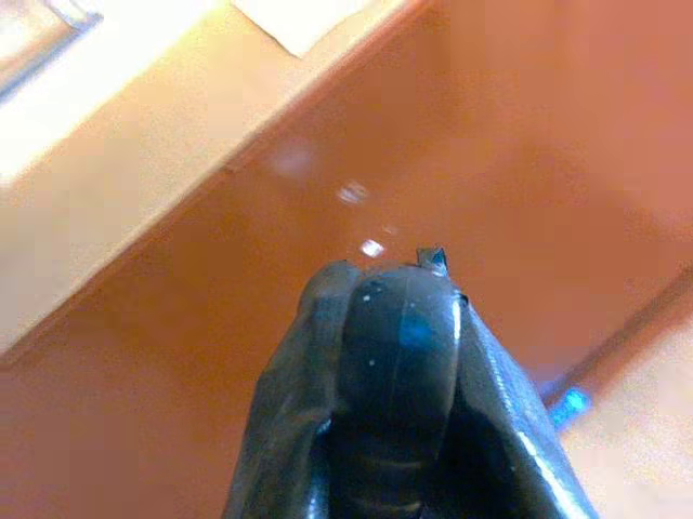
> Which is further off, the spot at pixel <324, 311> or the spot at pixel <658, 356>?
(1) the spot at pixel <324, 311>
(2) the spot at pixel <658, 356>
(2) the spot at pixel <658, 356>
> Tell me the distance from the viewpoint to the spot at pixel <630, 470>.
(1) 61.2 centimetres
(2) 249.2 centimetres
(3) 97.7 centimetres
(4) 156.0 centimetres
(1) 61.2 centimetres
> Find the distance between the spot at pixel <340, 377> and the camera.
(1) 3.7 centimetres
(2) 6.1 centimetres
(2) 6.1 centimetres
> Distance between the spot at pixel <630, 470> and the spot at pixel <667, 461> please
(1) 5.0 centimetres
(2) 1.2 centimetres
(3) 2.4 centimetres
(1) 5.0 centimetres
> How far into the scene is the spot at pixel <657, 443>, counting from the camera?
(1) 30.1 centimetres
(2) 14.7 centimetres
(3) 61.7 centimetres
(3) 61.7 centimetres
